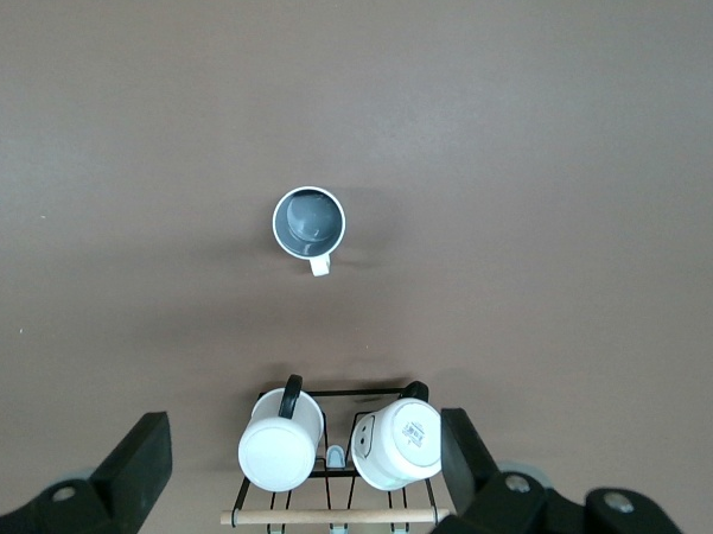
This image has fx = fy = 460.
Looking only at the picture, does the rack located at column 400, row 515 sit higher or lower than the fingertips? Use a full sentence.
In the picture, the rack located at column 400, row 515 appears lower than the fingertips.
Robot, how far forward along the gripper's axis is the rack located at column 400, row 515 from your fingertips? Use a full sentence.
Measured along the approach axis, the fingertips are short of the rack by 11.7 inches.
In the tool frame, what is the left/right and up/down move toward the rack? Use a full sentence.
In the plane normal to the approach direction, the tool must move to align with the rack by 3.2 inches to the right and 10.2 inches down.
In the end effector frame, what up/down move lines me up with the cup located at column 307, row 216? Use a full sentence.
Looking through the wrist camera, the vertical separation between the gripper's forward line and the cup located at column 307, row 216 is 2.1 inches up.
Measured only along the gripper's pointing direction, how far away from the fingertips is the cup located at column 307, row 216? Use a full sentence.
Measured along the approach axis, the fingertips are short of the cup located at column 307, row 216 by 17.5 inches.
